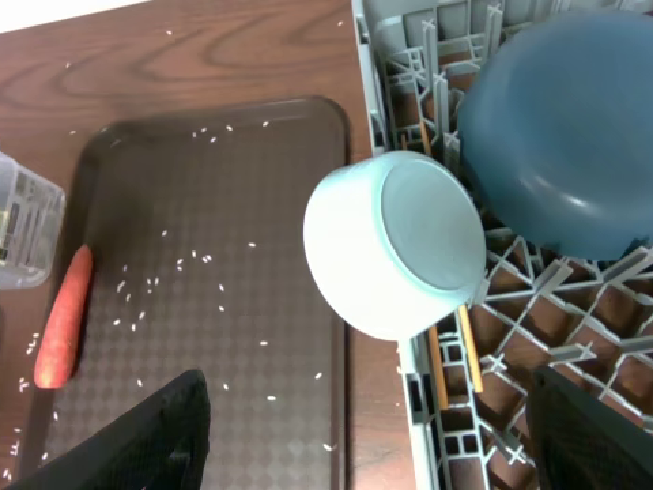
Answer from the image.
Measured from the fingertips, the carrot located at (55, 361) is 42 cm away.
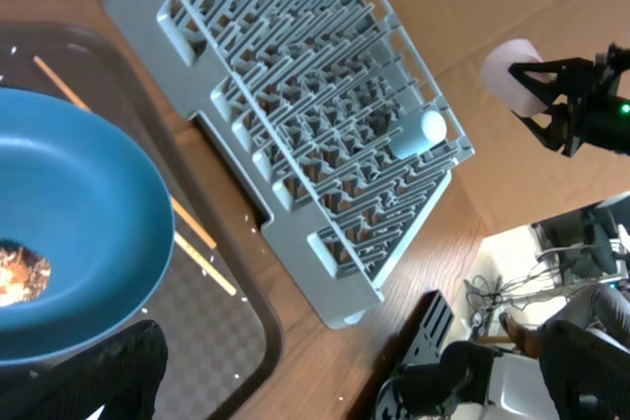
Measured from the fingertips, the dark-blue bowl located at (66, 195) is 35 cm away.
